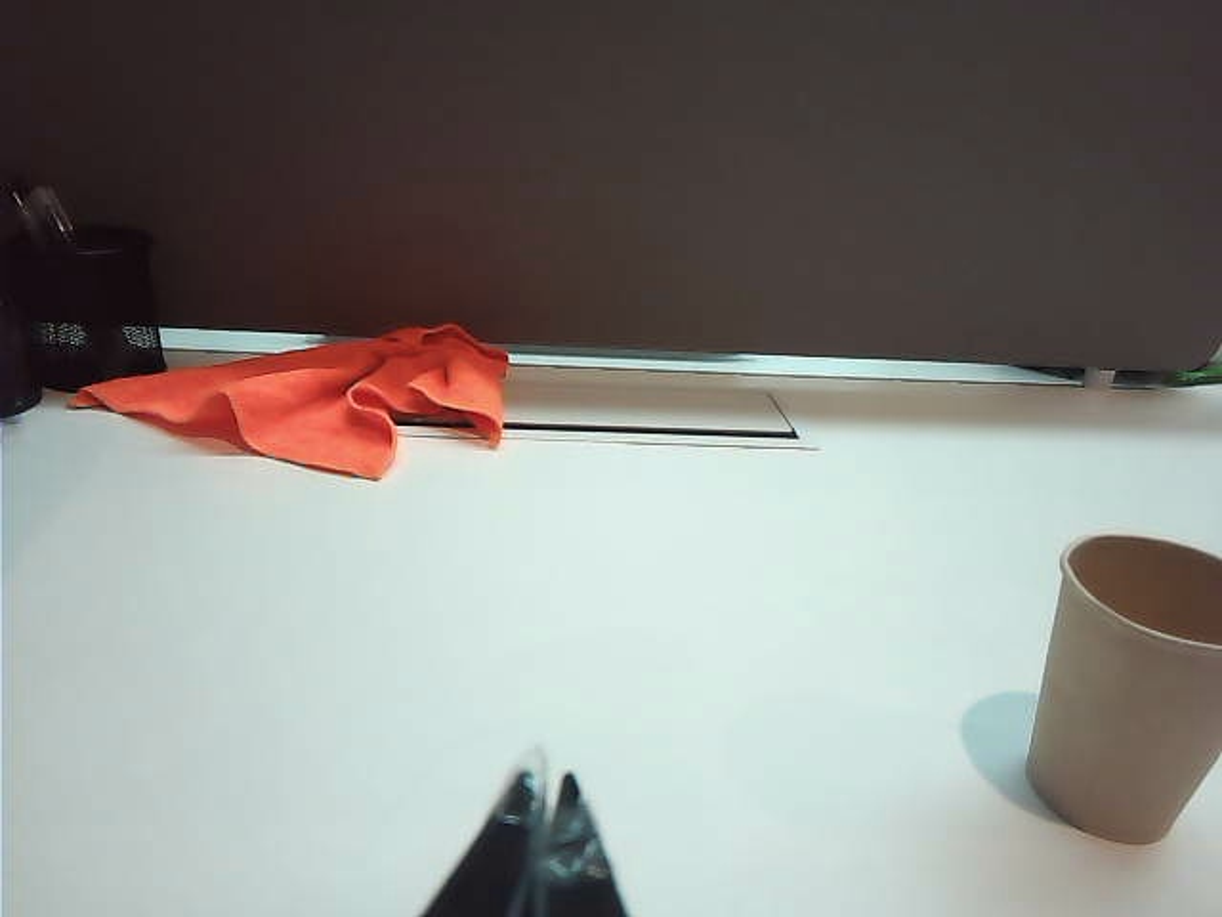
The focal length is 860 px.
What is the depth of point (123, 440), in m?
0.547
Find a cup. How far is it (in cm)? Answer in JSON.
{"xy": [1131, 684], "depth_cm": 28.5}
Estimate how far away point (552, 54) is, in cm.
61.0
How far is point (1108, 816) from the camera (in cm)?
31.4
